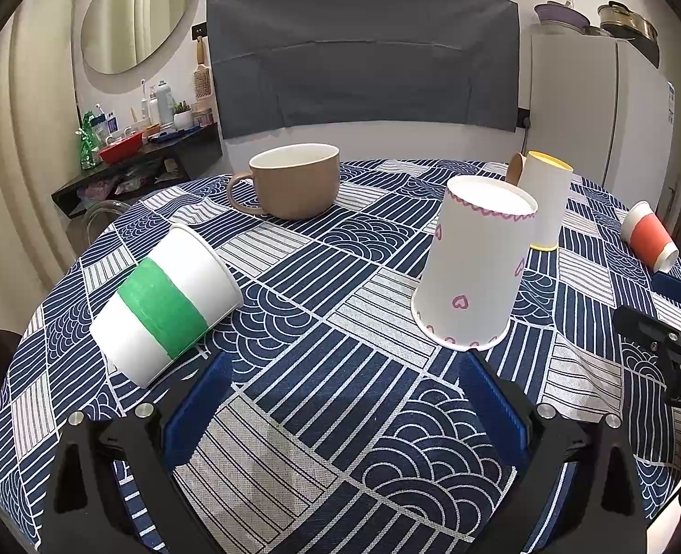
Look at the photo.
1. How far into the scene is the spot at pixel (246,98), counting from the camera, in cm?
Approximately 80.8 cm
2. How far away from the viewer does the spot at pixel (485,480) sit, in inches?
Approximately 3.8 in
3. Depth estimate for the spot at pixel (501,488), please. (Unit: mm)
Approximately 91 mm
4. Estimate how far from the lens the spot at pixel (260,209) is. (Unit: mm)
Approximately 298 mm
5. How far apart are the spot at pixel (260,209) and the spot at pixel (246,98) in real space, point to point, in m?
Approximately 0.790 m
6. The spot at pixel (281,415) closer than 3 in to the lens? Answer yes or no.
No
